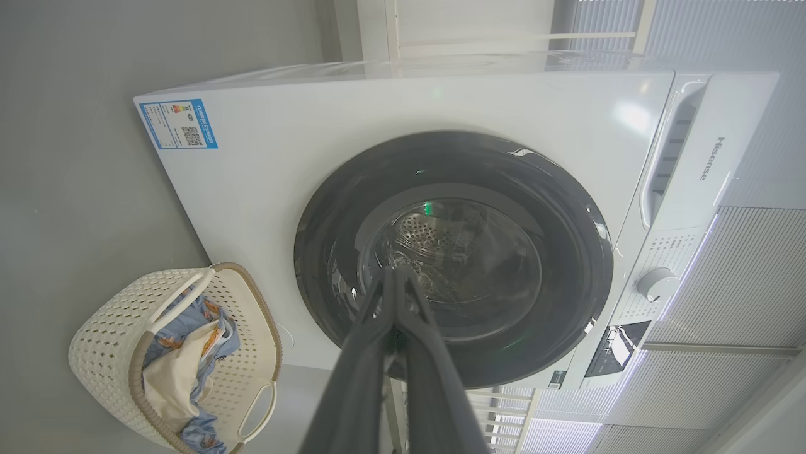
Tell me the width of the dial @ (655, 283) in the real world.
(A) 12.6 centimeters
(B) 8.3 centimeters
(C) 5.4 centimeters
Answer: (C)
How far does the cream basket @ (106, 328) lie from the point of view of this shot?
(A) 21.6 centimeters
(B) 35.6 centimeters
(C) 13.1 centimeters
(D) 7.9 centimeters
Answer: (B)
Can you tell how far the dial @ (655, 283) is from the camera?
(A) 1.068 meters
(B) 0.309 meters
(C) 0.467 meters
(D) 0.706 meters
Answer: (C)
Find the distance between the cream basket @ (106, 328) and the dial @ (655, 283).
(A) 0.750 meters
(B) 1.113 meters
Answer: (A)
